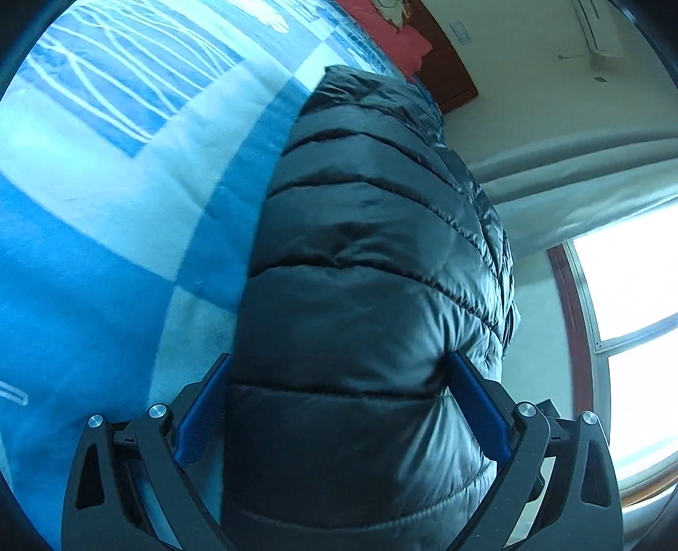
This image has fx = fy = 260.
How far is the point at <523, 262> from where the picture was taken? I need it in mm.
It's roughly 747 mm from the lens.

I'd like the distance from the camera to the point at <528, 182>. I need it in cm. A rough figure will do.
69 cm from the camera.

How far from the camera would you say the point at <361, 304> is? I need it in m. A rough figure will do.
Somewhere near 0.09 m.

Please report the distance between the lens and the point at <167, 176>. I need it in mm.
Roughly 90 mm from the viewpoint.

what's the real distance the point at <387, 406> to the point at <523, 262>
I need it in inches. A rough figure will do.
Estimated: 36 in.

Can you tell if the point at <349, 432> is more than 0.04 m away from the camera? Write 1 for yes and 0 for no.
1

